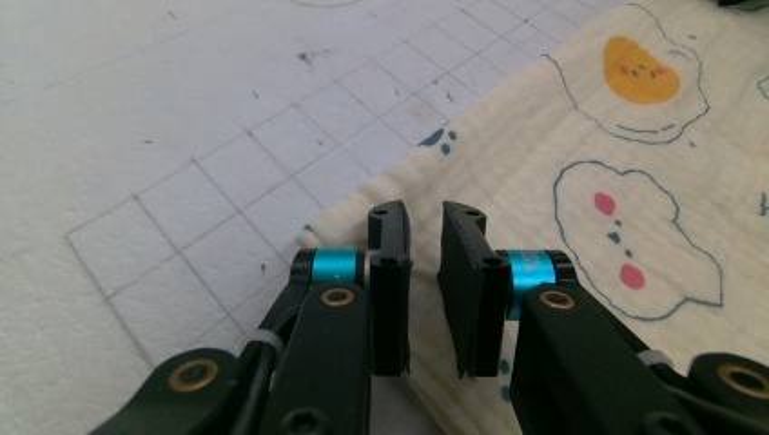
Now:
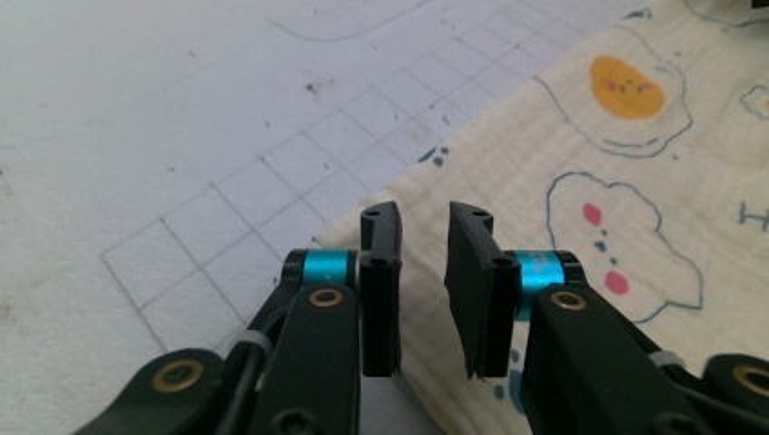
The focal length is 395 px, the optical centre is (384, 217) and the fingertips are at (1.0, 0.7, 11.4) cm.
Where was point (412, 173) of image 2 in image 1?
[417, 162]
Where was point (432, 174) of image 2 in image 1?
[437, 165]
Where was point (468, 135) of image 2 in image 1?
[476, 118]
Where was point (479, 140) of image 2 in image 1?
[487, 126]
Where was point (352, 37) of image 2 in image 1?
[350, 4]
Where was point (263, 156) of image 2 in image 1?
[251, 130]
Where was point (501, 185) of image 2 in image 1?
[504, 177]
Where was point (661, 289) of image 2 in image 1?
[679, 283]
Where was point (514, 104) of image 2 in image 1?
[524, 85]
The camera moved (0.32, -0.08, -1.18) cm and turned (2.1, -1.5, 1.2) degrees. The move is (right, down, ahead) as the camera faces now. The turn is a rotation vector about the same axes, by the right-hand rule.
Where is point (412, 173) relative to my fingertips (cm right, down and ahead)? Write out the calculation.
Match in image 1: (417, 162)
Lens distortion: small
With the camera's turn undone = (417, 162) rotated by (-2.1, 1.5, -1.2) degrees = (426, 176)
Disparity in x = 426 - 412 = 14 px
Pixels from centre = 426 - 384 = 42 px
Depth = (focal length · move right - pixels from centre · move ahead) / disparity = (395 · 0.32 - 42 · (-1.18)) / 14 = (126.4 - (-49.56)) / 14 = 175.96 / 14 = 12.6 cm
Right of the camera = (x - centre x) · depth / focal length = (412 - 384) · 12.6 / 395 = 0.9 cm
Down from the camera = (y - centre y) · depth / focal length = (173 - 217) · 12.6 / 395 = -1.4 cm
From the fingertips = (right, down, depth) - fingertips = (0.9, -1.4, 12.6) - (1.0, 0.7, 11.4) = (-0.1, -2.1, 1.2) cm
If I closed now, would that point be between the fingertips? no
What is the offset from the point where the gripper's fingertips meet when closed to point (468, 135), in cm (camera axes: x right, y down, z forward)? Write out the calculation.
Match in image 1: (476, 118)
Lens distortion: small
With the camera's turn undone = (476, 118) rotated by (-2.1, 1.5, -1.2) degrees = (484, 131)
Disparity in x = 484 - 468 = 16 px
Pixels from centre = 484 - 384 = 100 px
Depth = (focal length · move right - pixels from centre · move ahead) / disparity = (395 · 0.32 - 100 · (-1.18)) / 16 = (126.4 - (-118)) / 16 = 244.4 / 16 = 15.3 cm
Right of the camera = (x - centre x) · depth / focal length = (468 - 384) · 15.3 / 395 = 3.3 cm
Down from the camera = (y - centre y) · depth / focal length = (135 - 217) · 15.3 / 395 = -3.2 cm
From the fingertips = (right, down, depth) - fingertips = (3.3, -3.2, 15.3) - (1.0, 0.7, 11.4) = (2.3, -3.9, 3.9) cm
If I closed now, would that point be between the fingertips? no
